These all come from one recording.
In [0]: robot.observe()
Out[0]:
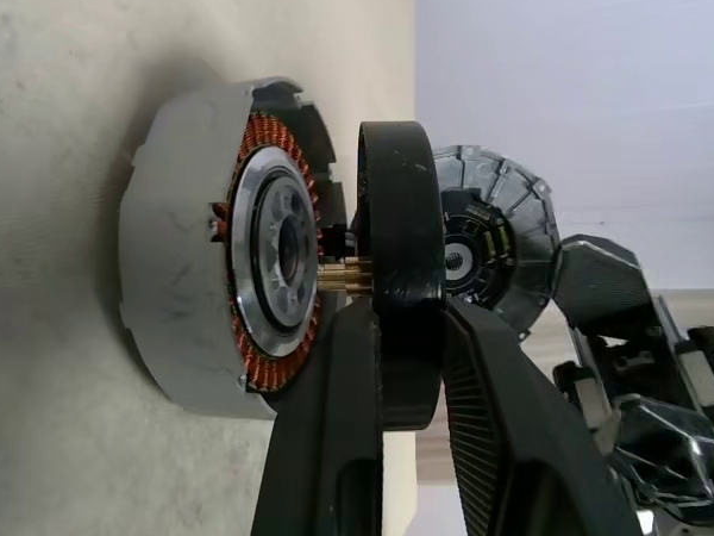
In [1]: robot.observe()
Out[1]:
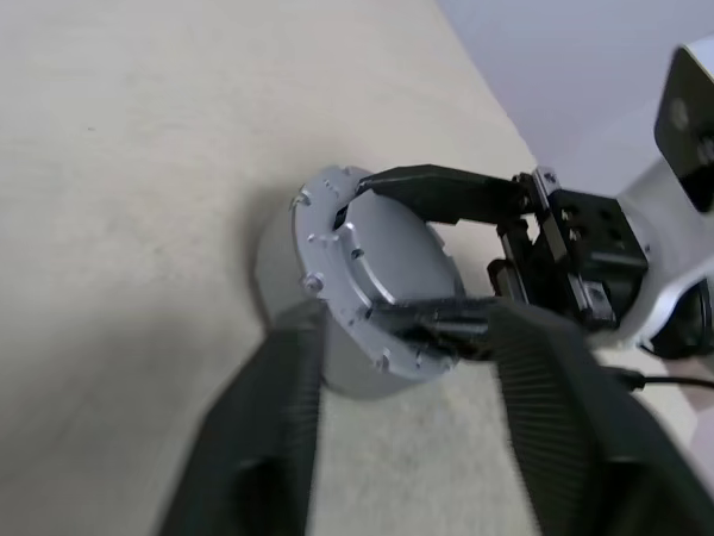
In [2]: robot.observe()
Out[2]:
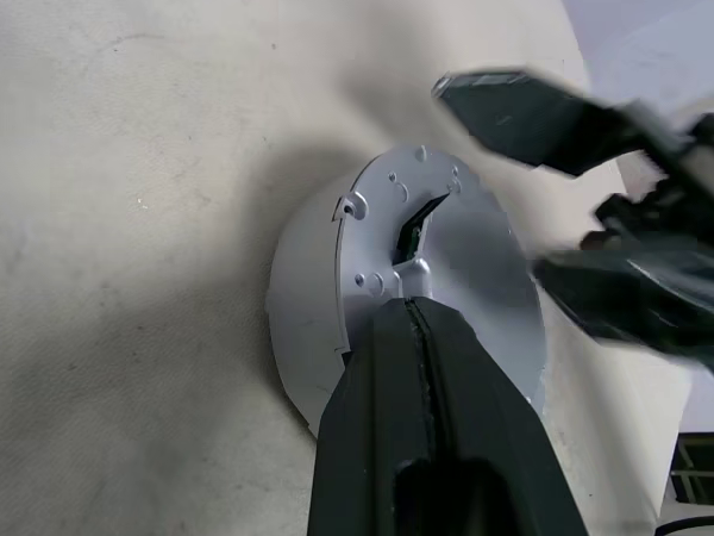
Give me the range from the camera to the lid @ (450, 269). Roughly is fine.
around 13 centimetres
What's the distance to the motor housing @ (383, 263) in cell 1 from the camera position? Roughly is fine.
around 17 centimetres
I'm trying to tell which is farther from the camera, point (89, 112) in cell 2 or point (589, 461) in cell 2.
point (589, 461) in cell 2
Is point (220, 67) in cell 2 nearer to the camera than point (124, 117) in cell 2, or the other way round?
point (124, 117) in cell 2
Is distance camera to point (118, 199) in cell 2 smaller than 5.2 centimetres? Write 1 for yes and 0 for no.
0
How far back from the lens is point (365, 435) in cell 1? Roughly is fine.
around 19 centimetres
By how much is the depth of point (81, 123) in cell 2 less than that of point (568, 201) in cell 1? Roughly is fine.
7 centimetres
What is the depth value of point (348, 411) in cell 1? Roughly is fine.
around 18 centimetres
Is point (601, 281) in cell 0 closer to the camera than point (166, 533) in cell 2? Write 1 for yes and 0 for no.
0
